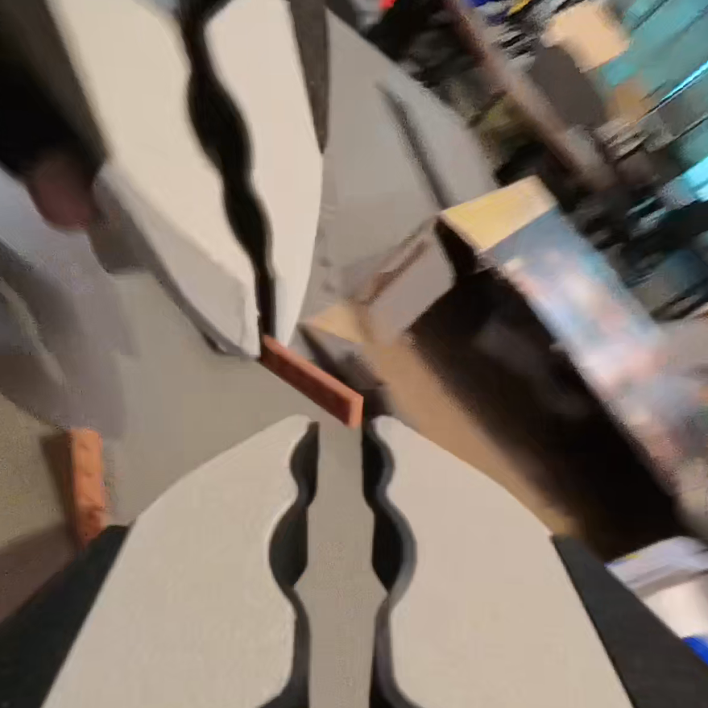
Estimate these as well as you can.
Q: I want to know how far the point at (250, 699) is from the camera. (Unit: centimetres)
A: 6 centimetres.
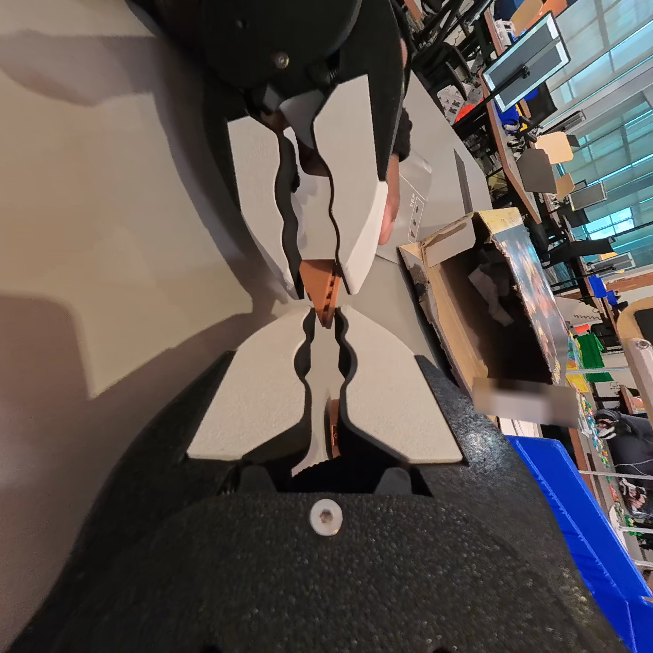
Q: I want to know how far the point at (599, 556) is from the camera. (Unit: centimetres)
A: 26 centimetres.
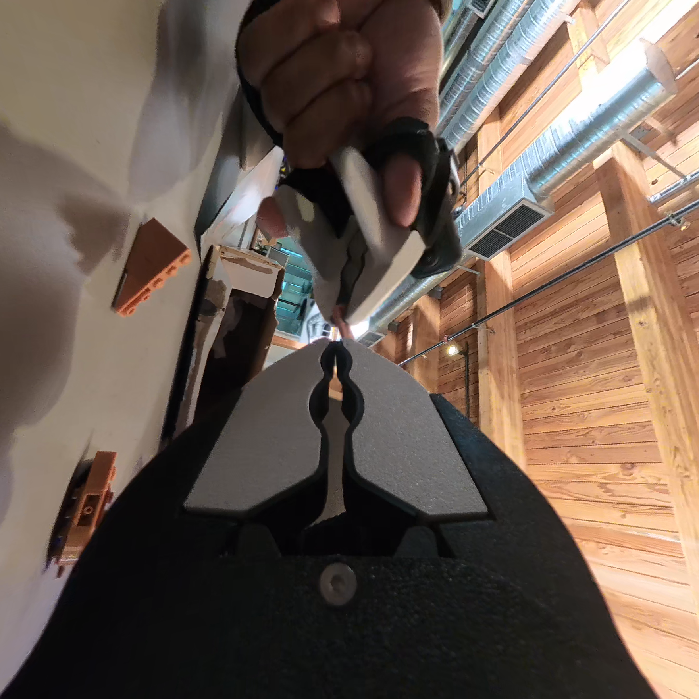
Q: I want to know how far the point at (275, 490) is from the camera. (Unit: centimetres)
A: 7 centimetres.
